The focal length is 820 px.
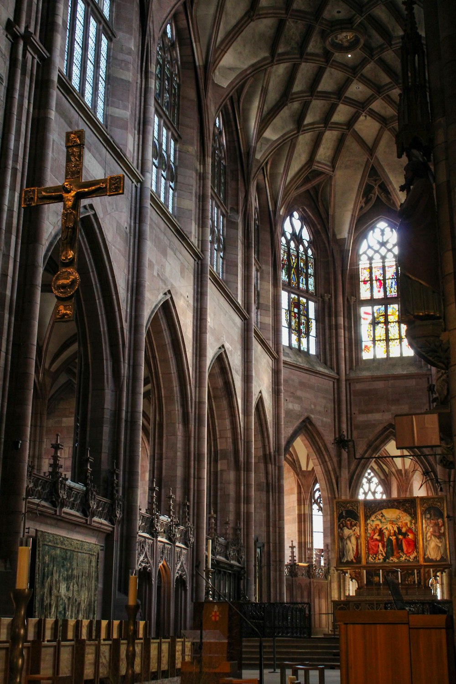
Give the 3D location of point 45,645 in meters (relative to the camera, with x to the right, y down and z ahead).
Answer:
(-1.97, 3.27, 8.84)

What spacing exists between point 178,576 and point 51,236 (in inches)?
344

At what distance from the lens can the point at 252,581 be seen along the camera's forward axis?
24.1 meters

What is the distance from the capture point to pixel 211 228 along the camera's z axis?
79.8 feet

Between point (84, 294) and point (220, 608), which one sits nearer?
point (220, 608)

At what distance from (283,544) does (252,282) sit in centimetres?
884

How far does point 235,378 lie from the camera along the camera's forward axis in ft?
80.1

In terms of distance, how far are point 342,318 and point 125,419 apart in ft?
60.7

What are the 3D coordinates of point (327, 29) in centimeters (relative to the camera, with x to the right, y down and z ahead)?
(302, -949, 2492)

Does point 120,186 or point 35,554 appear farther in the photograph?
point 35,554

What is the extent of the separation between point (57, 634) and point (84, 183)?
218 inches

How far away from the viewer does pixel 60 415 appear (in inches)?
1112

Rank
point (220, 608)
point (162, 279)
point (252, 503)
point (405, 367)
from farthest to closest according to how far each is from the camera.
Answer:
point (405, 367), point (252, 503), point (162, 279), point (220, 608)

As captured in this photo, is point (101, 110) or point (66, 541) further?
point (101, 110)

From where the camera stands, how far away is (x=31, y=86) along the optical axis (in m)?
13.0

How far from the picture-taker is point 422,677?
23.0 ft

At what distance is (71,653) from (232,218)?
18558 mm

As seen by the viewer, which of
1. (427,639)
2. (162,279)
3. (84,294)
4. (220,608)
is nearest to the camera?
(427,639)

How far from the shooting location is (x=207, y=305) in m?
21.3

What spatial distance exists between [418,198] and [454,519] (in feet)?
58.6

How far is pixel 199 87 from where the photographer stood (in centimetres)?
2248

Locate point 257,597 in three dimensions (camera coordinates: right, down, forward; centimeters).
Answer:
(97, 833, 2675)

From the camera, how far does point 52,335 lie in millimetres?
23656
